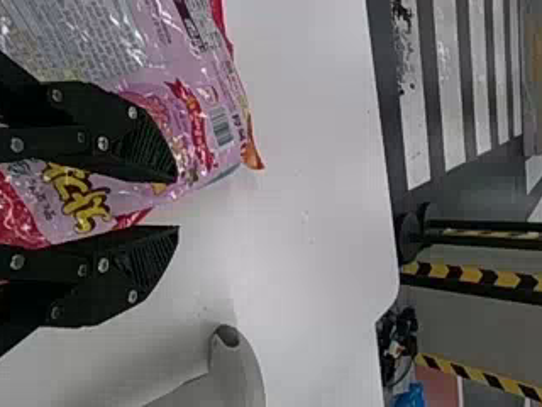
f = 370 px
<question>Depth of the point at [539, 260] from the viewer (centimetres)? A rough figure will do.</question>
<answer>Roughly 207 centimetres.</answer>
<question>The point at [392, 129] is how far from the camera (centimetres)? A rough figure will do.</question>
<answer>The depth is 222 centimetres.</answer>
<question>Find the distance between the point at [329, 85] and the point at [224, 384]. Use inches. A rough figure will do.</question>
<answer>approx 14 inches</answer>
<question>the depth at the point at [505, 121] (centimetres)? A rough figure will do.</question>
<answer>443 centimetres or so.</answer>
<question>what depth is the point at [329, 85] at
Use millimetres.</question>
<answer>It's about 477 millimetres away.</answer>
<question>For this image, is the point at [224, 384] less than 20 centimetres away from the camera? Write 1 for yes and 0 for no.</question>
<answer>0</answer>
